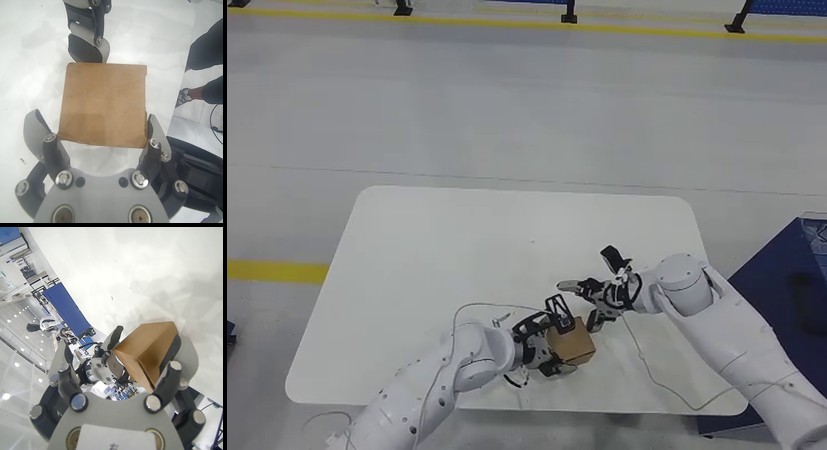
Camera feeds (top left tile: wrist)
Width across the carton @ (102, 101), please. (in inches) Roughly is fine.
3 in
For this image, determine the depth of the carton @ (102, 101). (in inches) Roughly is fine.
4 in
